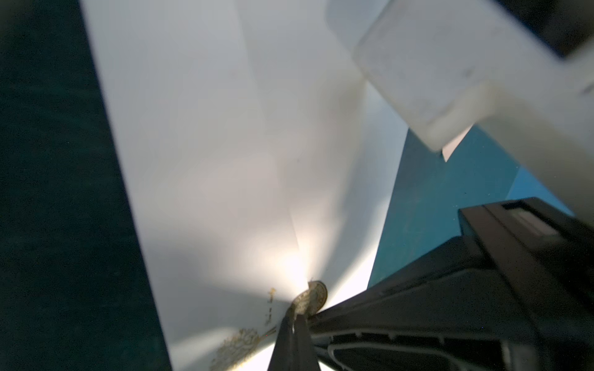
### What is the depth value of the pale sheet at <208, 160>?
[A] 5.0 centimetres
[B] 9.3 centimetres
A

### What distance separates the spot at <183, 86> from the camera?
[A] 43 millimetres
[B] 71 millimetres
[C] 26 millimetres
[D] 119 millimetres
A

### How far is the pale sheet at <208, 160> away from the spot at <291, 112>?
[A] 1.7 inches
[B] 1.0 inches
B

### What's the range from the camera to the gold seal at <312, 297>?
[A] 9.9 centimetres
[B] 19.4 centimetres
A

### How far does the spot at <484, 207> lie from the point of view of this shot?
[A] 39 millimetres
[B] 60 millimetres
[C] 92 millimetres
C

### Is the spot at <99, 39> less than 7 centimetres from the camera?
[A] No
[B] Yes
B

